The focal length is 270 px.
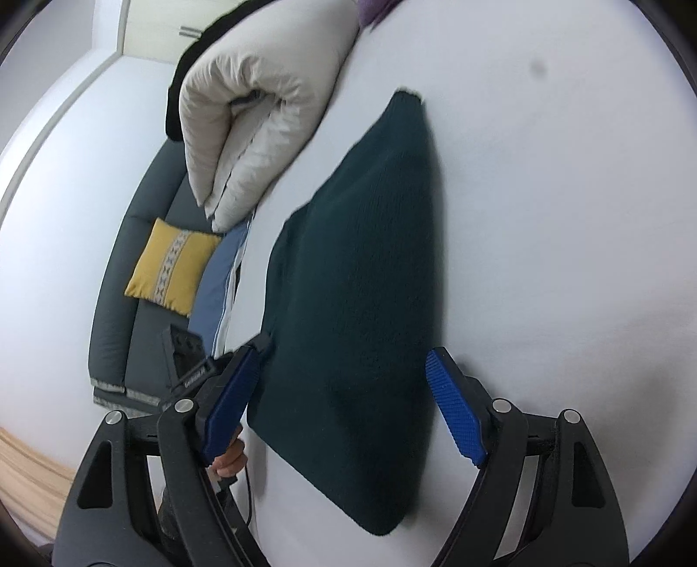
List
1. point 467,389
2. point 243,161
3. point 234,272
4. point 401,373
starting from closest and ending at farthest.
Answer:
point 467,389
point 401,373
point 243,161
point 234,272

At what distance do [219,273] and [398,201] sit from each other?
997 millimetres

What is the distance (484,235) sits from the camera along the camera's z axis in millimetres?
122

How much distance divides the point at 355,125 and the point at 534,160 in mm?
264

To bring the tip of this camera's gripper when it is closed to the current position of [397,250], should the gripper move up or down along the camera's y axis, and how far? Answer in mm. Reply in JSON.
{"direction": "up", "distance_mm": 57}

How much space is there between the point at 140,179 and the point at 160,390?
1423 mm

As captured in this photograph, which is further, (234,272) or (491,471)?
(234,272)

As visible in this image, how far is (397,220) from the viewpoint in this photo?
15.9cm

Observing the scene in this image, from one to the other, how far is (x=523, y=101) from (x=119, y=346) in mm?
1831

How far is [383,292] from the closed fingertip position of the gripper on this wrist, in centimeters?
4.6

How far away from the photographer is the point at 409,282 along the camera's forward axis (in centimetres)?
14.8

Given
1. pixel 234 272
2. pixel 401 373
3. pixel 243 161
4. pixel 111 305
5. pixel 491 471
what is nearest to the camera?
pixel 491 471

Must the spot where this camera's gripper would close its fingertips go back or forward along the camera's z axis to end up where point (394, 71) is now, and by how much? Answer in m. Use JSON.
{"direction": "forward", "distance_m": 0.119}

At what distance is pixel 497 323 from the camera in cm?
10.5

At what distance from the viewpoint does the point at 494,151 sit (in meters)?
0.122

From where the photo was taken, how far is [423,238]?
5.98 inches

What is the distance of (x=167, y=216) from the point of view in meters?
1.376

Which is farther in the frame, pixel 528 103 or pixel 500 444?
pixel 528 103

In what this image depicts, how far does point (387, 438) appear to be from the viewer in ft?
0.429

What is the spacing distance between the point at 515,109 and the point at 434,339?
0.476ft

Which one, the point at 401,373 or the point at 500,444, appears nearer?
the point at 500,444

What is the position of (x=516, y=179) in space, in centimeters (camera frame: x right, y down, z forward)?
(8.8, -5.3, 10.8)

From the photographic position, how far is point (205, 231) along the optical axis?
139.8cm

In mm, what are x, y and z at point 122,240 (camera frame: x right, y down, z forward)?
(-1359, -273, 1249)

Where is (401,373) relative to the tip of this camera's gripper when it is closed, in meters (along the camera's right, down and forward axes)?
(0.031, 0.011, 0.009)

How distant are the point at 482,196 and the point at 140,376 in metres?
1.777

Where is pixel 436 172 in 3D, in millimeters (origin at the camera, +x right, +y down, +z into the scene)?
(64, -76, 164)
